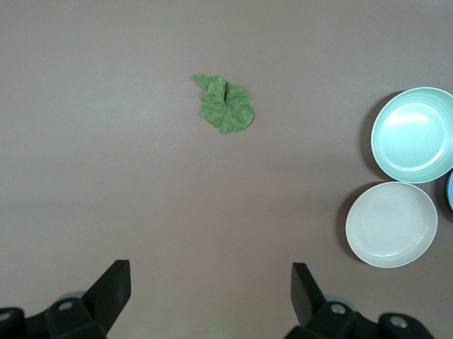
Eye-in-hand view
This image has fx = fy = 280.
the lettuce at 227,106 grasp width = 106 mm
the beige plate at 391,223 est. width = 199 mm
distance camera to the mint-green plate at 414,134 = 579 mm
